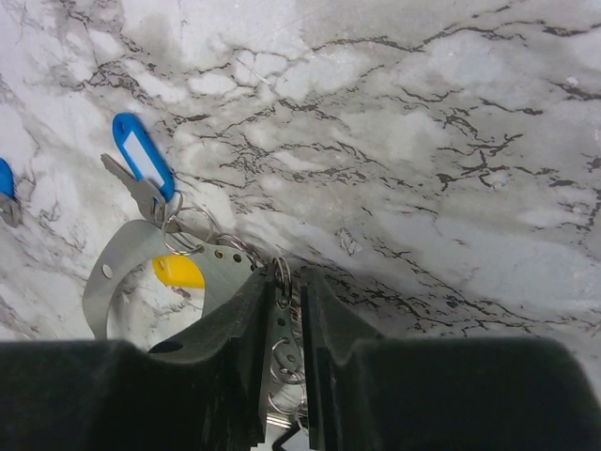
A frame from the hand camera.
pixel of the blue-tagged key = x=143, y=160
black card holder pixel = can't see any black card holder
depth reading for the point at x=138, y=179 = 18.7 cm
yellow tag position in the image = x=178, y=272
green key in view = no
